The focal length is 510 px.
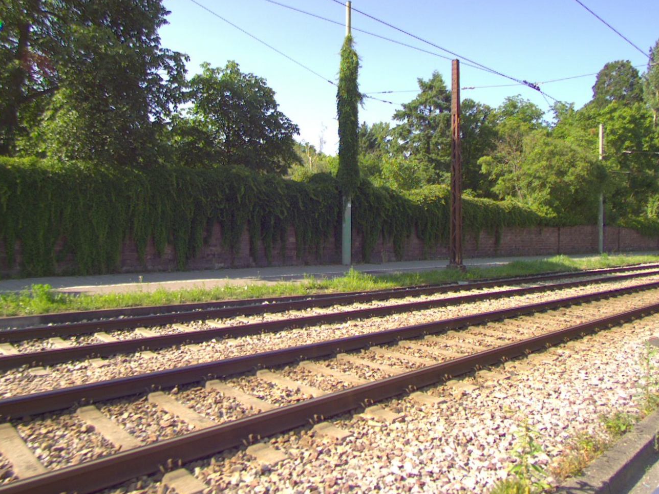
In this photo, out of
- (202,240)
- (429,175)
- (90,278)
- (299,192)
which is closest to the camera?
(90,278)

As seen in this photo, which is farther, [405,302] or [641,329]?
[405,302]

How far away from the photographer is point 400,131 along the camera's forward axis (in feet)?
186

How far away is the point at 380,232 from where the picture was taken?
23071mm

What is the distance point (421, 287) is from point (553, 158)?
2931cm

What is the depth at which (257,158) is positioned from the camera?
2066 centimetres

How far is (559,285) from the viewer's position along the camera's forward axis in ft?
52.0

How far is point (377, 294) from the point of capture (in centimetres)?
1208

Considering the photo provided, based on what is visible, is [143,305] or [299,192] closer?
[143,305]

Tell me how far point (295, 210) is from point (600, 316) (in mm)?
10900

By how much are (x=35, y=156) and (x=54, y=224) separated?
2.50 m

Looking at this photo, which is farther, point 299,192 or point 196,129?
point 196,129

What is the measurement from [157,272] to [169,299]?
18.7ft

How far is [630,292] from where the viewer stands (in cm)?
1511

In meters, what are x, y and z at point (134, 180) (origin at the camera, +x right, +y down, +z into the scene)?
(-5.57, -1.83, 13.91)

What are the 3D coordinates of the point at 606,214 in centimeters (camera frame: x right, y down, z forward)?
(2240, -257, 4476)

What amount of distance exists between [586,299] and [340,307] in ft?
19.7

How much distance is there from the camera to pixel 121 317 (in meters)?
8.19

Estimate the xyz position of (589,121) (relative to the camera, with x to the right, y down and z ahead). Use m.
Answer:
(24.72, -11.68, 52.16)

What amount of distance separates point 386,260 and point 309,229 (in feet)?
17.0

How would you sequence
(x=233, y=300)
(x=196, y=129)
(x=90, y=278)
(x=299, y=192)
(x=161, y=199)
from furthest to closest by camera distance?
(x=196, y=129) > (x=299, y=192) > (x=161, y=199) > (x=90, y=278) > (x=233, y=300)

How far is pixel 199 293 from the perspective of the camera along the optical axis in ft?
33.5

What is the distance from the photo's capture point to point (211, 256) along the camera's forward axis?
16446 millimetres
